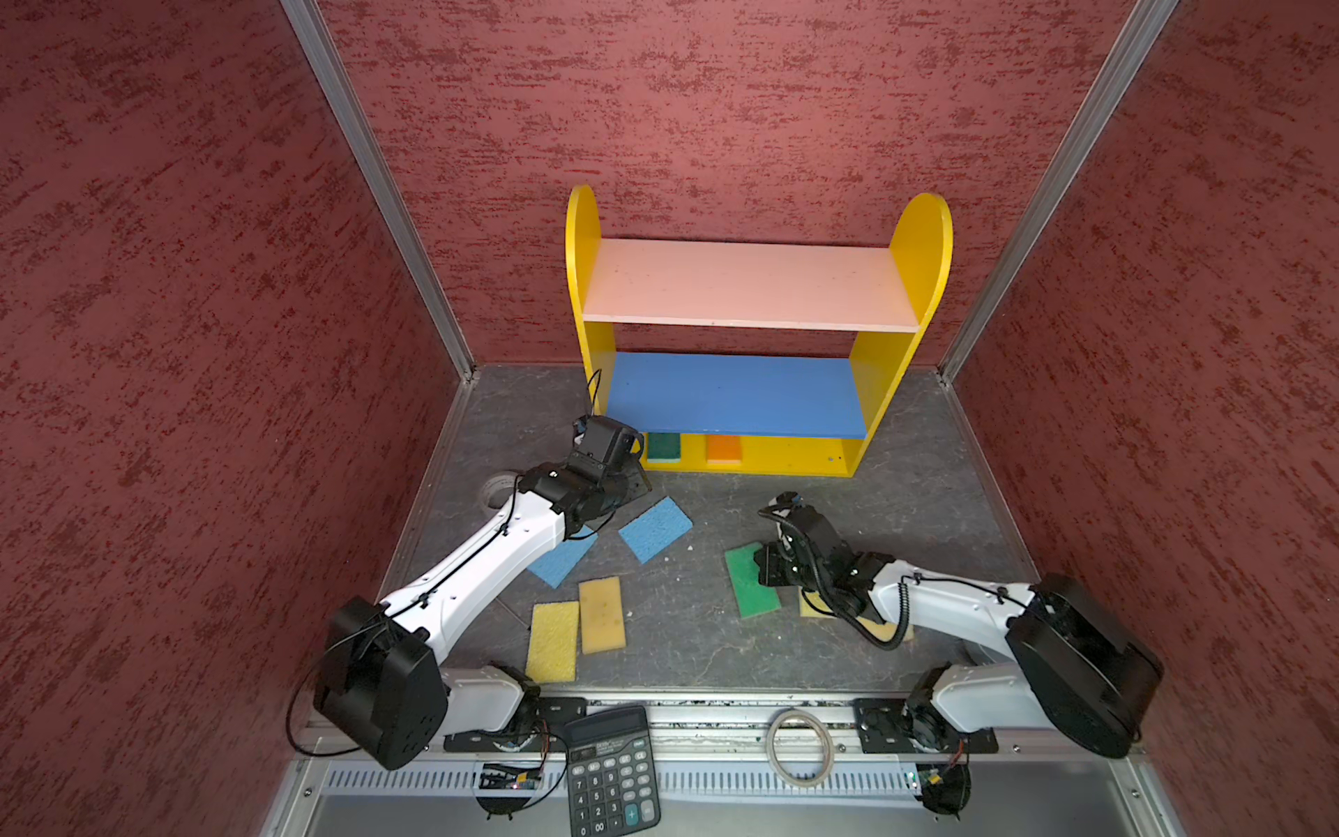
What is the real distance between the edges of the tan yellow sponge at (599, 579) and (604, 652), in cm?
11.6
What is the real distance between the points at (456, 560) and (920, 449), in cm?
96.0
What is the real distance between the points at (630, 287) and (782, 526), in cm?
42.7
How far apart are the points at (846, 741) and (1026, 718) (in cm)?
29.1
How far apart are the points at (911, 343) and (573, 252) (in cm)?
50.7
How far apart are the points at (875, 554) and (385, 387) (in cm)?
89.4
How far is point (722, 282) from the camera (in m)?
0.79
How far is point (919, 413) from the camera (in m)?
1.16
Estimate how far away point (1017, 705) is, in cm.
53.0
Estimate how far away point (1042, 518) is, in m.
0.95
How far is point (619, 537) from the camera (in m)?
0.94
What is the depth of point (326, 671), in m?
0.42
